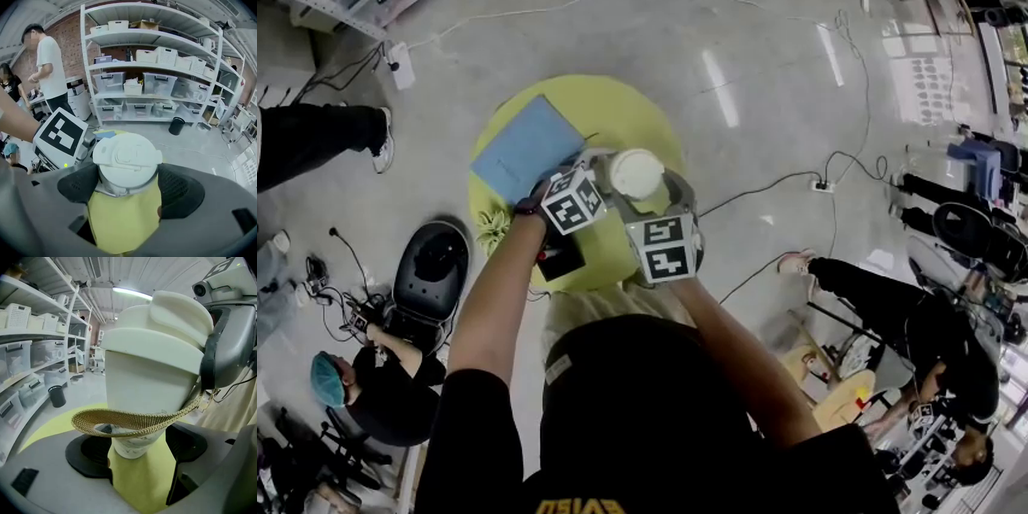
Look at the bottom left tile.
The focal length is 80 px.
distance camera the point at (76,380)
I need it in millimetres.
It's 1679 mm away.
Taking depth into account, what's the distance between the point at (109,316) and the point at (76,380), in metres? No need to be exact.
4.27 m
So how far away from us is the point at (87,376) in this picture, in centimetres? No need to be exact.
The depth is 205 cm.
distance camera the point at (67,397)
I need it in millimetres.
Maybe 1135 mm.
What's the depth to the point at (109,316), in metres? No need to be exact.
3.51 m.
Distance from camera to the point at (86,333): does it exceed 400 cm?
No
